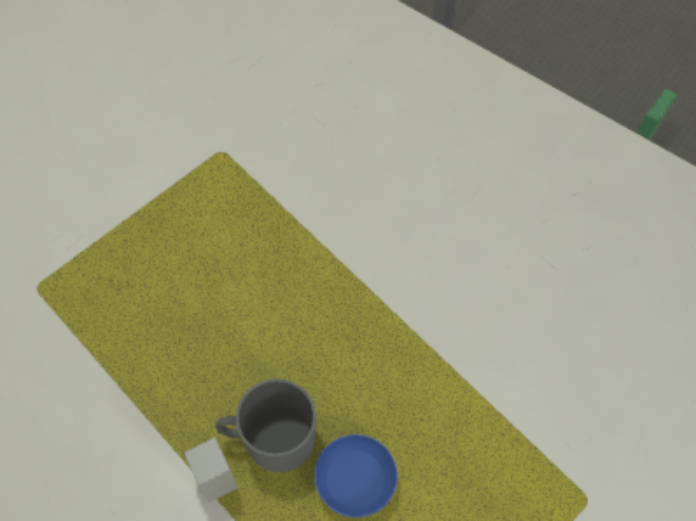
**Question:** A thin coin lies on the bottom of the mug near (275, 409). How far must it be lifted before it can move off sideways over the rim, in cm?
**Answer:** 8.2 cm.

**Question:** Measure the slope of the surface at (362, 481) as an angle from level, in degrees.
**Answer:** 0°.

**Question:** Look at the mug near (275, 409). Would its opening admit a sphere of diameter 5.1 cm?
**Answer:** Yes.

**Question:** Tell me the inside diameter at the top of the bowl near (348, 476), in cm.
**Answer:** 9.2 cm.

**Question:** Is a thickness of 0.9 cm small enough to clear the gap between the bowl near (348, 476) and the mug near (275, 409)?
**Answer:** Yes.

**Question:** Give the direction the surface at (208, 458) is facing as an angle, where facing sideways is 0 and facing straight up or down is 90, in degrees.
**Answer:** 90°.

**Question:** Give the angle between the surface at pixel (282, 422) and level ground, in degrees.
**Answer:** 0°.

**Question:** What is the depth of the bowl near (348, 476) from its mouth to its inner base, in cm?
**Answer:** 2.3 cm.

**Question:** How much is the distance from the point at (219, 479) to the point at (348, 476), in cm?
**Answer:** 15.8 cm.

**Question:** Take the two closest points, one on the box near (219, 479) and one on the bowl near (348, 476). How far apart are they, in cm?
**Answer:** 9.0 cm.

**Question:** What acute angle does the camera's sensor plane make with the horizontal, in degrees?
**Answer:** 28°.

